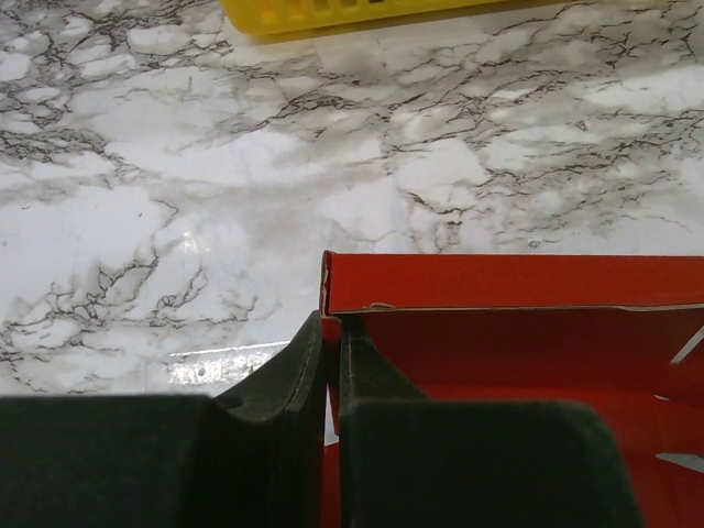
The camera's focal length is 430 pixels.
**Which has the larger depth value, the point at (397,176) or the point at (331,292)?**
point at (397,176)

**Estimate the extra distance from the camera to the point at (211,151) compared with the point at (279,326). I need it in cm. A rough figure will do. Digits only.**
3

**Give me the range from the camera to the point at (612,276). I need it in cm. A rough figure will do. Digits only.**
11

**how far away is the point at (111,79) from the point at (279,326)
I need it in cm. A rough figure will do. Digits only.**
18

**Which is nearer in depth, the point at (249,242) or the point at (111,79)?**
point at (249,242)

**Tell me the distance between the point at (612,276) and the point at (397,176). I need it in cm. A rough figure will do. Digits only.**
12

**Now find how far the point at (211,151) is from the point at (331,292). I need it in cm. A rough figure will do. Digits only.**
15

